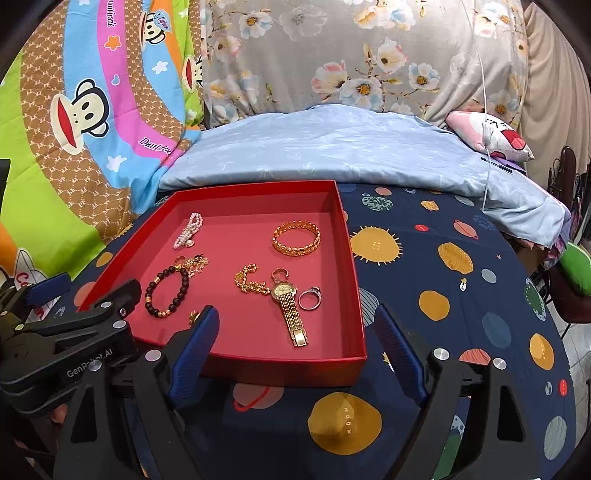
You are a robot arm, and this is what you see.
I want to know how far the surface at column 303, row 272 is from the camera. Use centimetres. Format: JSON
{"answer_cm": 23.3}
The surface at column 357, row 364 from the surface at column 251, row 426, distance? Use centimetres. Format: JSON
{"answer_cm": 8.5}
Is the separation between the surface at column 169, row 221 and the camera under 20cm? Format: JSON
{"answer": false}
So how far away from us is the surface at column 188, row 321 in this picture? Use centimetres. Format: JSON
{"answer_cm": 19.0}
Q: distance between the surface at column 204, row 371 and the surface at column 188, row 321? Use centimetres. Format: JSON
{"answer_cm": 6.5}
